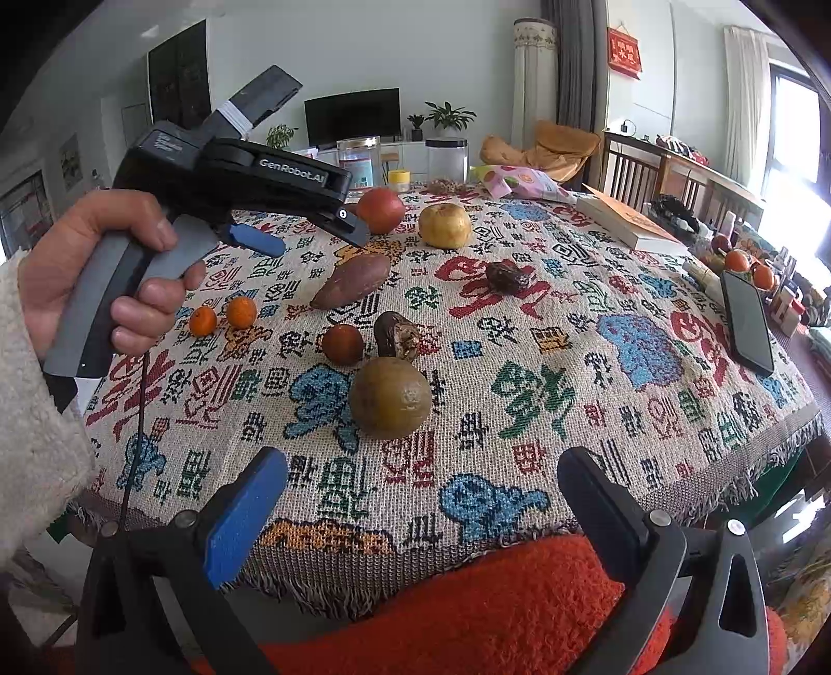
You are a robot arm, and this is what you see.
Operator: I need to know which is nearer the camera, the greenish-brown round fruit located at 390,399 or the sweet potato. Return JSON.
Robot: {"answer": "greenish-brown round fruit"}
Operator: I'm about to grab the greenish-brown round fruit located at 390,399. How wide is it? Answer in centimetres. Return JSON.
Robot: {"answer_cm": 4.6}
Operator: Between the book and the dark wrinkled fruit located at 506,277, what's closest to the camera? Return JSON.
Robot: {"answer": "dark wrinkled fruit"}
